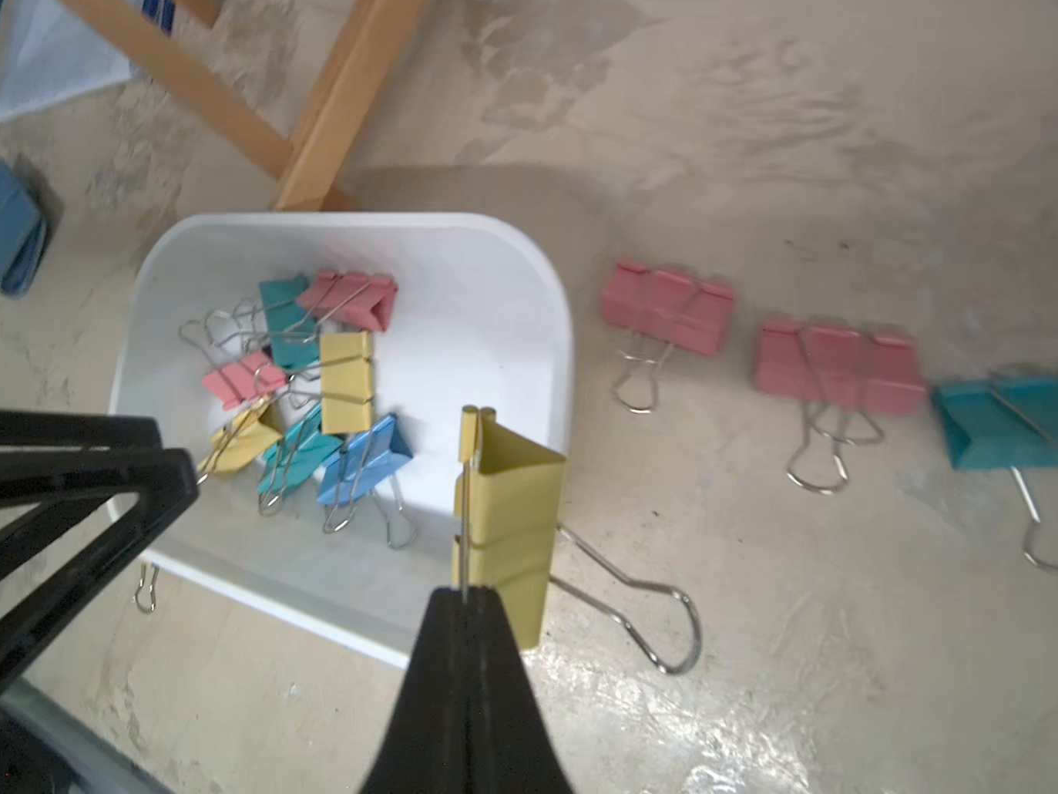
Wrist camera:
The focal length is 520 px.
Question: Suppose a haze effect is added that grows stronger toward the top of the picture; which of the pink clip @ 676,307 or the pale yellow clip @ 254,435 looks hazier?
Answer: the pink clip

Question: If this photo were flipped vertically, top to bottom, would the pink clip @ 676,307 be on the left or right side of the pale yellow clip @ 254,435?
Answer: right

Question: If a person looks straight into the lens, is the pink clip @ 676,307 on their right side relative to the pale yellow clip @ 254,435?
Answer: no

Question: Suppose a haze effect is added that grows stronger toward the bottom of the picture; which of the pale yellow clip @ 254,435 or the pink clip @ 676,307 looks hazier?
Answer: the pale yellow clip

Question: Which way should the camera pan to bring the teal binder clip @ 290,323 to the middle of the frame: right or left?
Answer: left

